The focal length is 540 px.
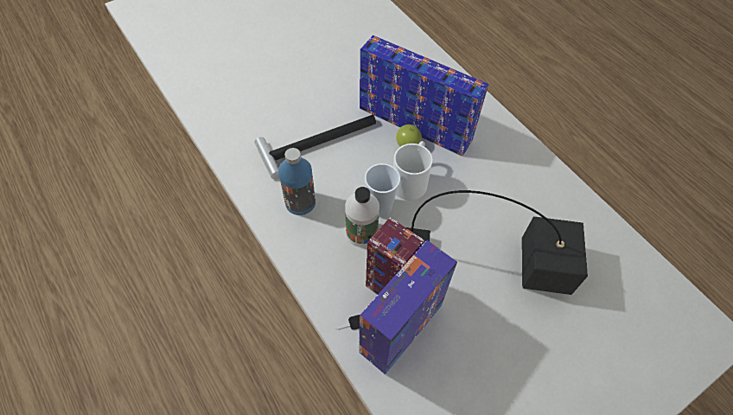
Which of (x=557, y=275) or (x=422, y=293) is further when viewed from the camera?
(x=557, y=275)

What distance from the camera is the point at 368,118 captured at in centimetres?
131.6

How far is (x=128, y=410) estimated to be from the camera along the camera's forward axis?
1596 millimetres

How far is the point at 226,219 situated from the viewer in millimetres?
1942

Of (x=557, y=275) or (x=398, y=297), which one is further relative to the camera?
(x=557, y=275)

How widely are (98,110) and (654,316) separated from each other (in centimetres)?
208.8

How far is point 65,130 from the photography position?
2142 millimetres

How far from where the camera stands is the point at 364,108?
1355 millimetres

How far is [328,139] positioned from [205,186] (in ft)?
2.902

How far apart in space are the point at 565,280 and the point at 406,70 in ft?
1.786

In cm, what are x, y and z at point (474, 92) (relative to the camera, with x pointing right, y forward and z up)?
(22.5, 113.8, 24.0)

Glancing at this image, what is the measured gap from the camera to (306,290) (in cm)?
110.7

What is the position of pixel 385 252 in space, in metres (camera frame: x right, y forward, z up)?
(0.034, 0.940, -0.079)

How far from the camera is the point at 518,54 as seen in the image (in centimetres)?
241.2

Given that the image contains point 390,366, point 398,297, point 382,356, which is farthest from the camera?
point 390,366

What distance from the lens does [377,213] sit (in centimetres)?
107.7

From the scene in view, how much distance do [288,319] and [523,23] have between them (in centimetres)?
173.7

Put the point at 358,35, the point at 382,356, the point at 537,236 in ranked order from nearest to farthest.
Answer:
the point at 382,356 → the point at 537,236 → the point at 358,35

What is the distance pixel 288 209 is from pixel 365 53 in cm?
38.6

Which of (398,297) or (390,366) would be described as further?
(390,366)

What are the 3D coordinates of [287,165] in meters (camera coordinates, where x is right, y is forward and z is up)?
(-0.157, 1.081, 0.083)

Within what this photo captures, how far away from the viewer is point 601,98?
7.484 feet

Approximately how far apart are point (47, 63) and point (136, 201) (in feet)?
2.878
